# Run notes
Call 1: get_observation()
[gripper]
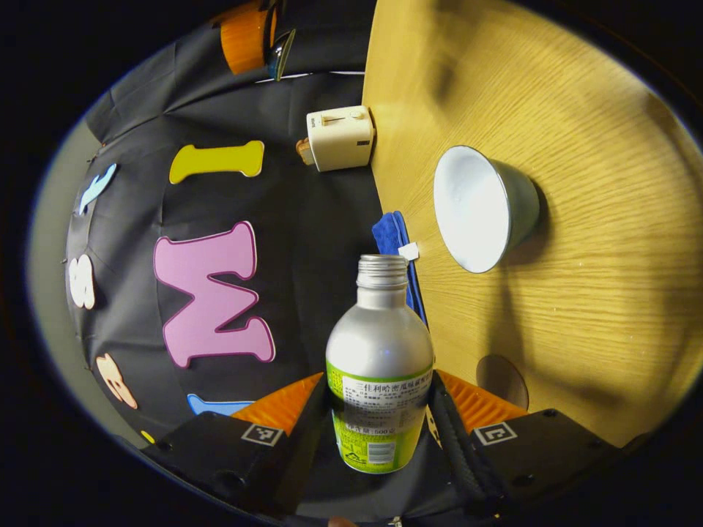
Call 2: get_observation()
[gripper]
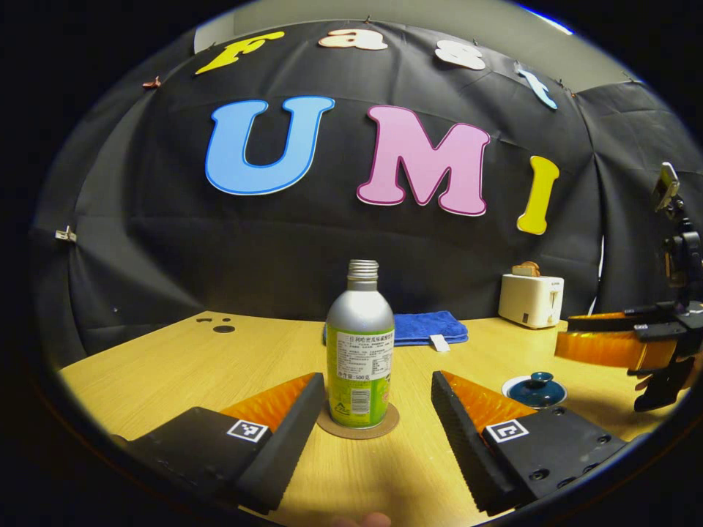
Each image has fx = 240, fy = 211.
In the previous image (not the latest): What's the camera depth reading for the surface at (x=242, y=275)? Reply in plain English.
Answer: Estimated at 472 mm.
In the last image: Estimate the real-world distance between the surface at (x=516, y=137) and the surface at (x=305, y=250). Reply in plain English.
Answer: Somewhere around 731 mm.
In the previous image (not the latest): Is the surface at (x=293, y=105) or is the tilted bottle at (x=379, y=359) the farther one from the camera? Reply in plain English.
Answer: The farther one is the surface at (x=293, y=105).
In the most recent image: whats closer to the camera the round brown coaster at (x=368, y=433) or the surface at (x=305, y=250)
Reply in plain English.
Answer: The round brown coaster at (x=368, y=433), by the look of it.
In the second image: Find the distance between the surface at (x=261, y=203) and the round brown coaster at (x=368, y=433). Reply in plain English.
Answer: Estimated: 517 mm.
